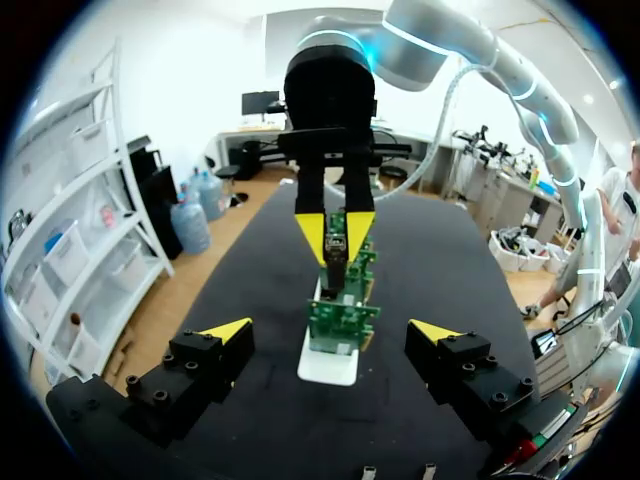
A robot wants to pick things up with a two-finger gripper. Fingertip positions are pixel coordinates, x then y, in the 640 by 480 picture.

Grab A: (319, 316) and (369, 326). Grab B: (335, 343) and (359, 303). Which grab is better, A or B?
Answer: B

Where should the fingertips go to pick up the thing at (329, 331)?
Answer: [[295, 324], [383, 316]]

